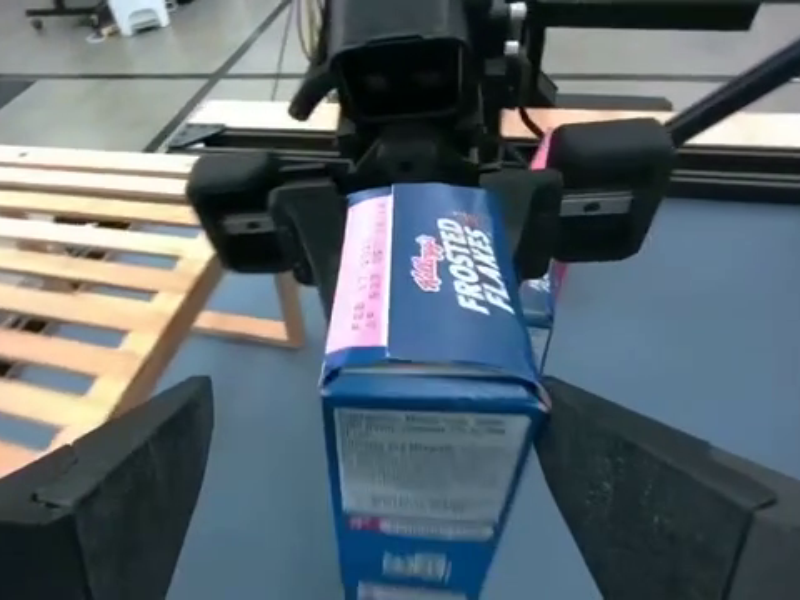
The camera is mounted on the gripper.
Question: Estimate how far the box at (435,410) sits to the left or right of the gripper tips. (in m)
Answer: 0.011 metres right, roughly.

